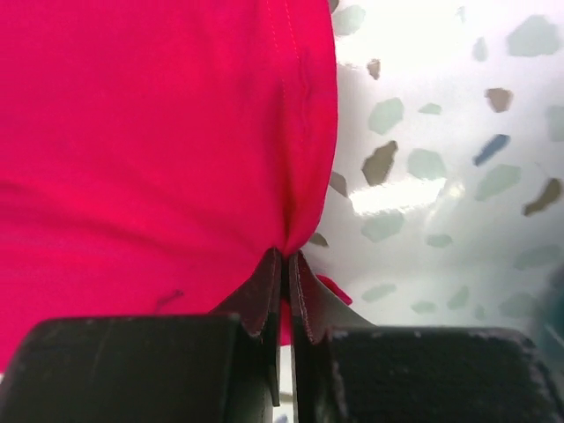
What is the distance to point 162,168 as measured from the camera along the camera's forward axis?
0.479 feet

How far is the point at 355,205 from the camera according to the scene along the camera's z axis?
0.154 meters

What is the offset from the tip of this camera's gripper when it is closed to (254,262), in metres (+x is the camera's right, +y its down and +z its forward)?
(-0.014, 0.003, 0.008)

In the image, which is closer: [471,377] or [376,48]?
[471,377]

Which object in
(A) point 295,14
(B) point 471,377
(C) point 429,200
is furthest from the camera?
(C) point 429,200

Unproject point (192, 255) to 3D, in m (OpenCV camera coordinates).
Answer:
(-0.044, 0.018, 0.159)

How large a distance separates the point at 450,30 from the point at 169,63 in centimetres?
10.8

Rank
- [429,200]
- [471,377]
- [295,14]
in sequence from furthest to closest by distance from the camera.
[429,200], [295,14], [471,377]

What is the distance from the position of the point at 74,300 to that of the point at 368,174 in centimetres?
15.5

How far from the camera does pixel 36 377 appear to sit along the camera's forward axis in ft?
0.100

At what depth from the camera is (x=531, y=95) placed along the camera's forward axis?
135 mm

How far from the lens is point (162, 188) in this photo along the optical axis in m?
0.148

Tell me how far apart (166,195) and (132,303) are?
60 millimetres

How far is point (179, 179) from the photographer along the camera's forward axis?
14.7 centimetres

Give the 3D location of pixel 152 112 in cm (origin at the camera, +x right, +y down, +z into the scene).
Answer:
(-5.6, -4.2, 14.0)

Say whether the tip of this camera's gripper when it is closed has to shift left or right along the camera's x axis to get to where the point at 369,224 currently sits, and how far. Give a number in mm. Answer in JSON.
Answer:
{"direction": "right", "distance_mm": 38}

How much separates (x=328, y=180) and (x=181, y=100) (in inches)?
2.65

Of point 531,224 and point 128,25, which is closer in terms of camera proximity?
point 128,25

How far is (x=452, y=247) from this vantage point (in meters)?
0.158

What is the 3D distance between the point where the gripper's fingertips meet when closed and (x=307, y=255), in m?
0.017

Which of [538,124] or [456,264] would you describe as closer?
[538,124]

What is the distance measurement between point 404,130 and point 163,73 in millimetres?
99

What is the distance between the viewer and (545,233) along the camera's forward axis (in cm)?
15.4

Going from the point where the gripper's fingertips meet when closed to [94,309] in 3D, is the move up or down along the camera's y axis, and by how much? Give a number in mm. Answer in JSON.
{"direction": "down", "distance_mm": 28}

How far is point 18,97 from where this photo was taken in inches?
5.52

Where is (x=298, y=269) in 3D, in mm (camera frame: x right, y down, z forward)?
(3, 17, 115)

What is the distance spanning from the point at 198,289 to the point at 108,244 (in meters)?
0.046
